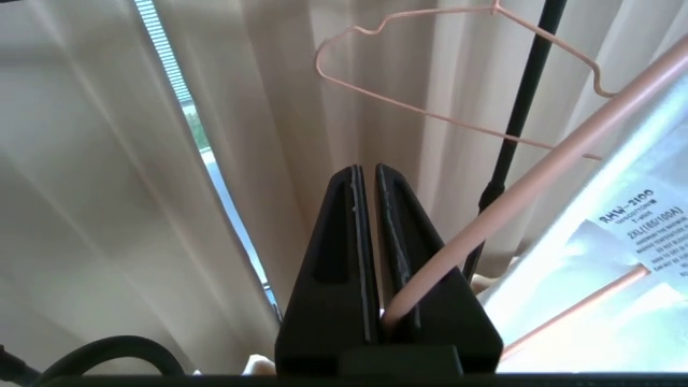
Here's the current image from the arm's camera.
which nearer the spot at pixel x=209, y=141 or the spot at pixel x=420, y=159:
the spot at pixel x=209, y=141
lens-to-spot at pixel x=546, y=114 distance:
0.721 meters
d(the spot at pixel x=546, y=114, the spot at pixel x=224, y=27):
0.640 meters
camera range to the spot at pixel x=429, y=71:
0.593 meters
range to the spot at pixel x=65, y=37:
0.419 meters
